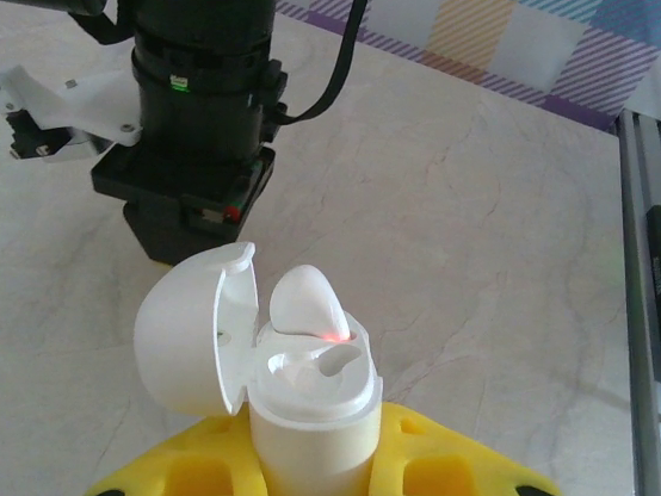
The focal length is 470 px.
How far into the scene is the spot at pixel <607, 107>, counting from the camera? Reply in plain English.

It's 612 mm away.

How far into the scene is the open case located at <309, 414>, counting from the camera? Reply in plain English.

It's 63 mm away.

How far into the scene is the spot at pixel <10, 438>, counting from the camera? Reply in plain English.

It's 215 mm away.

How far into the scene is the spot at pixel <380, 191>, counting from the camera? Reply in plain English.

It's 398 mm away.

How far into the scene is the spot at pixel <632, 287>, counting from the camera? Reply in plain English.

It's 379 mm away.

